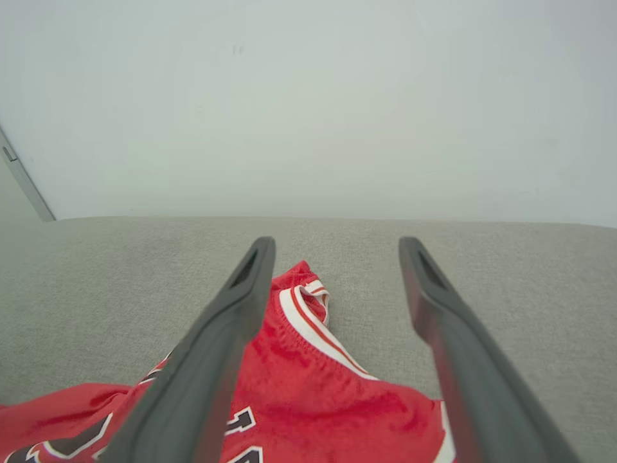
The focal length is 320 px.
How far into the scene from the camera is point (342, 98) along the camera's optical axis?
55.4cm

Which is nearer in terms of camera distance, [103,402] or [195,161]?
[103,402]

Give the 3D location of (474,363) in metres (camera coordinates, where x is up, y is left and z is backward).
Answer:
(-0.029, -0.036, -0.065)

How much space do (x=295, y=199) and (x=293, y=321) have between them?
0.46 meters

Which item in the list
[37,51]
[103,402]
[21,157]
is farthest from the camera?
[21,157]

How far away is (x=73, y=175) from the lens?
2.629 ft

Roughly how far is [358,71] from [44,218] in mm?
910

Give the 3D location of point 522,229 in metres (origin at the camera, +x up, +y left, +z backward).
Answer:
(0.003, -0.301, -0.418)

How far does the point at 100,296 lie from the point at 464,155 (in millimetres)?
596

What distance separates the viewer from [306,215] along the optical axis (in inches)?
27.13

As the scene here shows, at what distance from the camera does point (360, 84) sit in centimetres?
53.5

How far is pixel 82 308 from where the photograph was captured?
0.37 m

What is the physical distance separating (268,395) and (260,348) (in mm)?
32

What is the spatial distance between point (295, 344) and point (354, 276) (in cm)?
15.1

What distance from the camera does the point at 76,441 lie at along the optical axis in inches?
7.91

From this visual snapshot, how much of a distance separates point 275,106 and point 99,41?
366 millimetres

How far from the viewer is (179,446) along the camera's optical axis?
0.05 meters

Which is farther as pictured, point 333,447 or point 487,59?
point 487,59

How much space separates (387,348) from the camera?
0.27m

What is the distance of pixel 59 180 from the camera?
2.693 feet

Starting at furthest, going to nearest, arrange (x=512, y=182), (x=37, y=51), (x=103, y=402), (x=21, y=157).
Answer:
(x=21, y=157)
(x=37, y=51)
(x=512, y=182)
(x=103, y=402)

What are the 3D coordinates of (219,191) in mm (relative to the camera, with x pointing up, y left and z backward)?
(88, 197, -716)

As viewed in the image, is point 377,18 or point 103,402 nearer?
point 103,402
